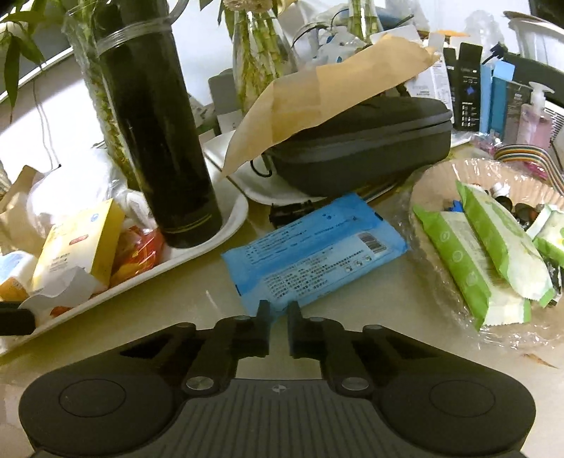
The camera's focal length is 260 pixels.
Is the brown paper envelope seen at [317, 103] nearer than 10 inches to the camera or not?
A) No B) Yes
B
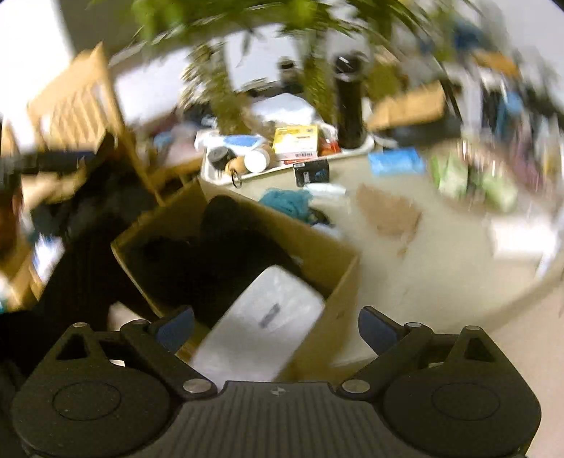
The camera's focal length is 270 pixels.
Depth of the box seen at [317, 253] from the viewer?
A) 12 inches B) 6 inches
A
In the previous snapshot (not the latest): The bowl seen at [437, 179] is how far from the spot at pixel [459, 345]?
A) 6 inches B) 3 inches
A
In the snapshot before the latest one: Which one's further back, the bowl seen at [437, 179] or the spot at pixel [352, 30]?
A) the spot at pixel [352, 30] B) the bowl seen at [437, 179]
A
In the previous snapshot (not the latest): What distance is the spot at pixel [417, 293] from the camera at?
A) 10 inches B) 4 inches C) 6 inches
C
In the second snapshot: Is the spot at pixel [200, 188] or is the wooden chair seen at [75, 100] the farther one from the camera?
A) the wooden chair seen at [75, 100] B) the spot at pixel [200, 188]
A
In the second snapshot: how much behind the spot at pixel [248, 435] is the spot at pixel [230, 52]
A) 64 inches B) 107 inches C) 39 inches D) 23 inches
C
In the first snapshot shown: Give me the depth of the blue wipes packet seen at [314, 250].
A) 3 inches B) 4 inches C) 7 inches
C
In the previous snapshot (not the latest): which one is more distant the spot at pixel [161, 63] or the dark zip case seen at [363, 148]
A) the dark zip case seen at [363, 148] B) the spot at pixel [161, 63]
A
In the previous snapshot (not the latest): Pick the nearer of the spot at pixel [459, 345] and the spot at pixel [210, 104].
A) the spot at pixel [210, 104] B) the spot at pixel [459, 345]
B
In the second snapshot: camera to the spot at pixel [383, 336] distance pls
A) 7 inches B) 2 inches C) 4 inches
C
